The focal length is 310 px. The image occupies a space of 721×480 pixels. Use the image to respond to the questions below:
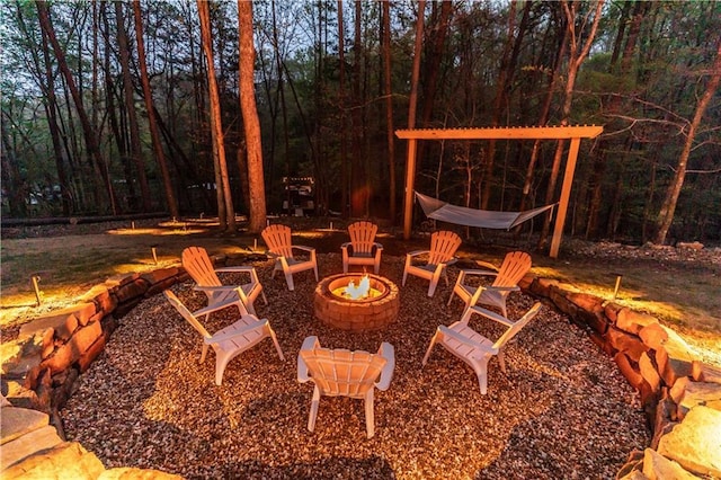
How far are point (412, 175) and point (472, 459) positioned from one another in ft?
14.8

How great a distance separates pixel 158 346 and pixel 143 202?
7.49 m

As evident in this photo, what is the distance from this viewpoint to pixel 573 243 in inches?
248

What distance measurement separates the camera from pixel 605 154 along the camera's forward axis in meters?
7.31

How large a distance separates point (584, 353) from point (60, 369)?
13.4 feet

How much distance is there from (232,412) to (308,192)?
31.5 ft

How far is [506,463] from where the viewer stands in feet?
5.63

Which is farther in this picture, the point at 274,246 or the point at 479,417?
the point at 274,246

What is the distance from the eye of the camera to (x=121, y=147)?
939 cm

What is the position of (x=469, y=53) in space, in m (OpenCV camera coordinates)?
(2.69, -4.61, 7.66)

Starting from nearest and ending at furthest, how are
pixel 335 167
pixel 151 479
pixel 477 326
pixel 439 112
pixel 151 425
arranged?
1. pixel 151 479
2. pixel 151 425
3. pixel 477 326
4. pixel 439 112
5. pixel 335 167

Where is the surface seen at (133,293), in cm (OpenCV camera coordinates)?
(-241, 57, 330)

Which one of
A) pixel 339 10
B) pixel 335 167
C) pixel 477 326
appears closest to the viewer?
pixel 477 326

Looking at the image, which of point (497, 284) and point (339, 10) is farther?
point (339, 10)

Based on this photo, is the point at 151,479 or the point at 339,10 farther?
the point at 339,10

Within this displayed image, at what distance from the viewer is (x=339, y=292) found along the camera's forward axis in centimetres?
321

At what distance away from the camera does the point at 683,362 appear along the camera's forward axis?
207cm

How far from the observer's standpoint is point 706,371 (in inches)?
76.4

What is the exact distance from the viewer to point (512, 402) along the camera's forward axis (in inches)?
84.7

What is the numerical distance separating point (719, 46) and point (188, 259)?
804cm

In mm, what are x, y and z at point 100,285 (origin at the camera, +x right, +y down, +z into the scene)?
(-2597, 456, 3104)

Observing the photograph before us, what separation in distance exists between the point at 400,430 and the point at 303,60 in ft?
35.4

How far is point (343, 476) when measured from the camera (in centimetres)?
163
